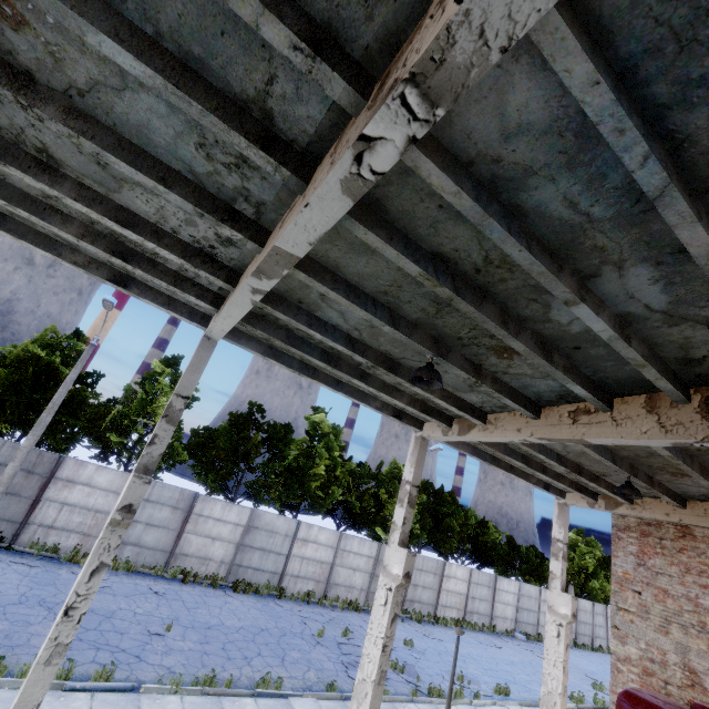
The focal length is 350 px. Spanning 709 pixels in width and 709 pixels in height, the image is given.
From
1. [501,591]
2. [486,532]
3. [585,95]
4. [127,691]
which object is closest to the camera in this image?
[585,95]

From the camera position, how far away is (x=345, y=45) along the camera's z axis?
263 centimetres

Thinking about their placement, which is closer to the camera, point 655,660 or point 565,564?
point 655,660

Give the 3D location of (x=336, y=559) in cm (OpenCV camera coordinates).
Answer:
(-111, 1246, 2150)

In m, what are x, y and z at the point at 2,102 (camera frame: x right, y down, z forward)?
(-3.81, -2.73, 3.84)

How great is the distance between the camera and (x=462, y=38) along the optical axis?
5.65ft

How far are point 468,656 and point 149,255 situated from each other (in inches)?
955

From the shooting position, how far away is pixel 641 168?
2.60 meters

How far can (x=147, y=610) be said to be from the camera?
12.7 meters

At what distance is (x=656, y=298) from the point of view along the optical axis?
157 inches

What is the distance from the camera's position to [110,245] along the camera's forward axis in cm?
556

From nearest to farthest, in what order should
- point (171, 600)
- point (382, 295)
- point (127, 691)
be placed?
point (382, 295)
point (127, 691)
point (171, 600)

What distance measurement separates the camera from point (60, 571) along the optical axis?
13.6m

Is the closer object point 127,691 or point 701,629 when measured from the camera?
point 127,691

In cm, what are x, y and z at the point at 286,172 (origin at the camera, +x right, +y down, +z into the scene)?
(-65, -174, 338)

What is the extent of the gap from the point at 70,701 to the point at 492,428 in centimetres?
1084

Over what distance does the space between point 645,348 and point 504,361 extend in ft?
6.09

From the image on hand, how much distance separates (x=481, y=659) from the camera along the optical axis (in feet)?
63.3

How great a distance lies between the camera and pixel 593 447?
7828mm

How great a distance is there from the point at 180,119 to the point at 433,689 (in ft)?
59.2

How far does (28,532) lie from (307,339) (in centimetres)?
1661

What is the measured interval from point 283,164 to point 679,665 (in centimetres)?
1472

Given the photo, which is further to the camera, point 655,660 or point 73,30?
point 655,660
